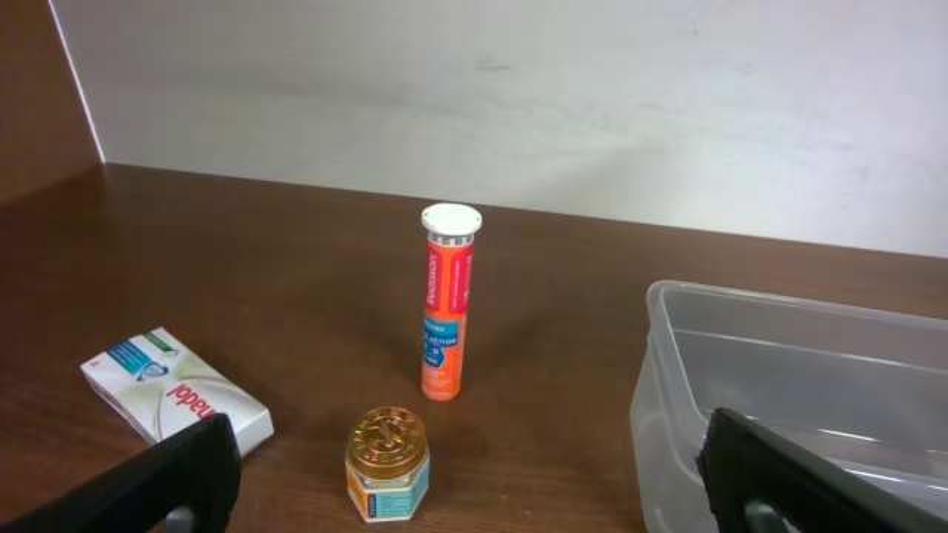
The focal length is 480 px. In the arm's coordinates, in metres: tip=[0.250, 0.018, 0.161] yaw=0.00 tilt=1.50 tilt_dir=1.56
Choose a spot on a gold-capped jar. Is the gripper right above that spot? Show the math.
Gold-capped jar: at (387, 446)
Spot straight below the gripper: below the picture
Error right in the picture ≈ -0.032 m
Error up in the picture ≈ 0.095 m
Picture right, in the arm's axes = (cos(yaw), sin(yaw)) = (cos(0.00), sin(0.00)) = (1.000, 0.000)
Picture up, in the arm's axes = (-sin(yaw), cos(yaw)) = (0.000, 1.000)
Move = error right · picture right + error up · picture up = -0.032 · (1.000, 0.000) + 0.095 · (0.000, 1.000) = (-0.032, 0.095) m
Goal = tip + move = (0.250, 0.018) + (-0.032, 0.095) = (0.218, 0.113) m
Distance to move = √((-0.032)² + 0.095²) = 0.100 m
Lined up (within 0.02 m)? 0.100 ≥ 0.02, so no
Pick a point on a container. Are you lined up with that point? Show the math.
Container: at (449, 219)
Spot straight below the gripper: below the picture
Error right in the picture ≈ -0.011 m
Error up in the picture ≈ 0.187 m
Picture right, in the arm's axes = (cos(yaw), sin(yaw)) = (cos(0.00), sin(0.00)) = (1.000, 0.000)
Picture up, in the arm's axes = (-sin(yaw), cos(yaw)) = (0.000, 1.000)
Move = error right · picture right + error up · picture up = -0.011 · (1.000, 0.000) + 0.187 · (0.000, 1.000) = (-0.011, 0.187) m
Goal = tip + move = (0.250, 0.018) + (-0.011, 0.187) = (0.239, 0.205) m
Distance to move = √((-0.011)² + 0.187²) = 0.187 m
Lined up (within 0.02 m)? 0.187 ≥ 0.02, so no
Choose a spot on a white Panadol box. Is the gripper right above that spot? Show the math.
White Panadol box: at (150, 376)
Spot straight below the gripper: below the picture
Error right in the picture ≈ -0.187 m
Error up in the picture ≈ 0.153 m
Picture right, in the arm's axes = (cos(yaw), sin(yaw)) = (cos(0.00), sin(0.00)) = (1.000, 0.000)
Picture up, in the arm's axes = (-sin(yaw), cos(yaw)) = (0.000, 1.000)
Move = error right · picture right + error up · picture up = -0.187 · (1.000, 0.000) + 0.153 · (0.000, 1.000) = (-0.187, 0.153) m
Goal = tip + move = (0.250, 0.018) + (-0.187, 0.153) = (0.063, 0.171) m
Distance to move = √((-0.187)² + 0.153²) = 0.242 m
Lined up (within 0.02 m)? 0.242 ≥ 0.02, so no
